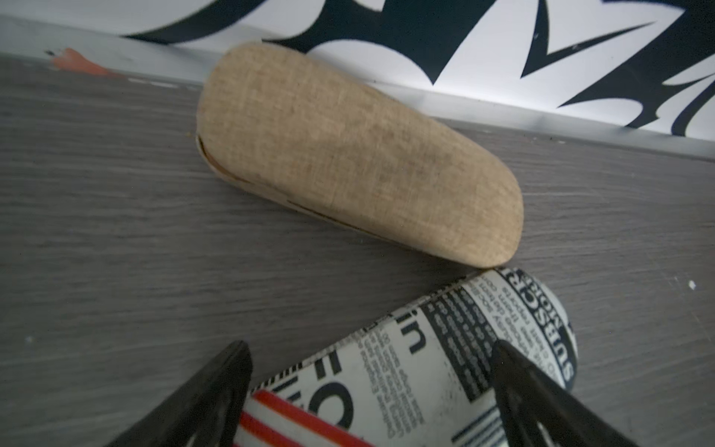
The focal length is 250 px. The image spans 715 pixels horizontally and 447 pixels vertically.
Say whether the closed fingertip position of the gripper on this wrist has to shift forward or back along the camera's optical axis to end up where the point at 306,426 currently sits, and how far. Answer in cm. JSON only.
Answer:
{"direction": "back", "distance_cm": 1.8}

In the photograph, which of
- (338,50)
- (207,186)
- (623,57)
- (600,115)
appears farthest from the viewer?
(600,115)

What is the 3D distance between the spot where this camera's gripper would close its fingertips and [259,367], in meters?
0.049

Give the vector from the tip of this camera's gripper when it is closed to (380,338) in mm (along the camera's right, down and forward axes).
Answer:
(6, -7, -2)

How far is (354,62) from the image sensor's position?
164 mm

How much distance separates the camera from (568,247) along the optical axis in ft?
0.575

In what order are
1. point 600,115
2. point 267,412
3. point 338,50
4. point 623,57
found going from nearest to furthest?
point 267,412 < point 338,50 < point 623,57 < point 600,115

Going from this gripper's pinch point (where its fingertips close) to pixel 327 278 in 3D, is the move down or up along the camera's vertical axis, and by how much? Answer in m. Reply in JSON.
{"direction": "up", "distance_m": 0.021}

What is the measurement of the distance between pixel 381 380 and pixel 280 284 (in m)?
0.060

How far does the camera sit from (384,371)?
86 mm

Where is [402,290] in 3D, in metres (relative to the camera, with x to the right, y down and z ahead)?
(0.020, 0.038, 0.134)

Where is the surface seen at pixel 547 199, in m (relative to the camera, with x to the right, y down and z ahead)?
(0.132, -0.010, 0.180)

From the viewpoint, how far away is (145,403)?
0.096m

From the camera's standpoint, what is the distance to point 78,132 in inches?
4.23

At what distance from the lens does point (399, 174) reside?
0.347ft

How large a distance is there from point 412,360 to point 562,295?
5.37 inches

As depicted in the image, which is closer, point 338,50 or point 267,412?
point 267,412

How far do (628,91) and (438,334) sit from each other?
26.2 centimetres

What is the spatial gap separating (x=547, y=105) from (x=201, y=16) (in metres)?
0.256

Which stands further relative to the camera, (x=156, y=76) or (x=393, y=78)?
(x=393, y=78)

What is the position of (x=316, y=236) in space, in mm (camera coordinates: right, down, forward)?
(-24, 10, 126)

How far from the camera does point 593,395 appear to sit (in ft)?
0.515

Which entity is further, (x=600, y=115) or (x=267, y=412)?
(x=600, y=115)

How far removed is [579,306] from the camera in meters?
0.167

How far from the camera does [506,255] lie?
0.123 meters

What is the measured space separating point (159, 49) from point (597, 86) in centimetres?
30.2

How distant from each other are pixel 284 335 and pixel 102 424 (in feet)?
0.220
